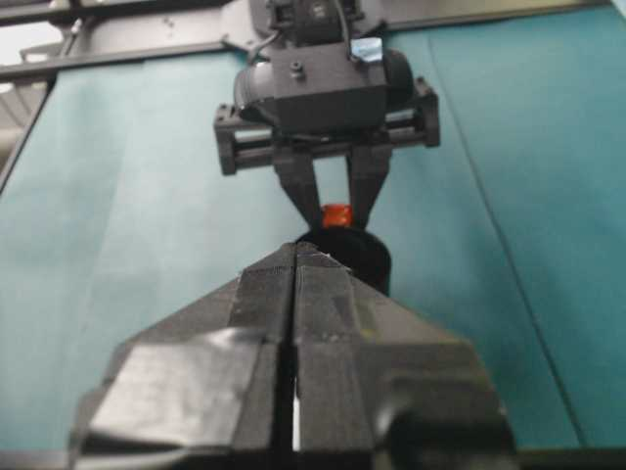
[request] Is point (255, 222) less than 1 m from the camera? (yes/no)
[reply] yes
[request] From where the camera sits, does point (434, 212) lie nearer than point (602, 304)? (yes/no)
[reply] no
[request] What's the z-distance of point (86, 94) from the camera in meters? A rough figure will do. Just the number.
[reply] 0.72
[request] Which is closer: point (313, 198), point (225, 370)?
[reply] point (225, 370)
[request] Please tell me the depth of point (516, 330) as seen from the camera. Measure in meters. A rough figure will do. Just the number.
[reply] 0.43
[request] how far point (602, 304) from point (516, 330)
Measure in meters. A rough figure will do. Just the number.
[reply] 0.07
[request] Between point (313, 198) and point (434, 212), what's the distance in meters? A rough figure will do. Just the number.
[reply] 0.16
